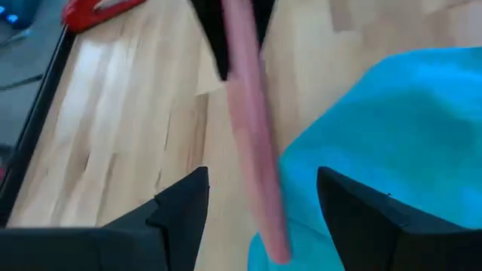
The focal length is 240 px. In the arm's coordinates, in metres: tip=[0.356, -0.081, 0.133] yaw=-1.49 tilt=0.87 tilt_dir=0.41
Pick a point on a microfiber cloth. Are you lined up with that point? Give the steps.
Microfiber cloth: at (395, 136)
Spot straight below the gripper: (300, 212)
Error right in the image ≈ 0.081 m
Error up in the image ≈ 0.058 m
Image right, in the arm's axes = (cos(yaw), sin(yaw)) = (cos(-1.49), sin(-1.49)) = (0.081, -0.997)
Image up, in the arm's axes = (-sin(yaw), cos(yaw)) = (0.997, 0.081)
Move = error right × image right + error up × image up = 0.081 × (0.081, -0.997) + 0.058 × (0.997, 0.081) = (0.064, -0.076) m
Target = tip + move = (0.356, -0.081) + (0.064, -0.076) = (0.420, -0.157) m
Length of the move = √(0.064² + (-0.076)²) = 0.099 m
Lined up (within 0.02 m)? 0.099 ≥ 0.02, so no
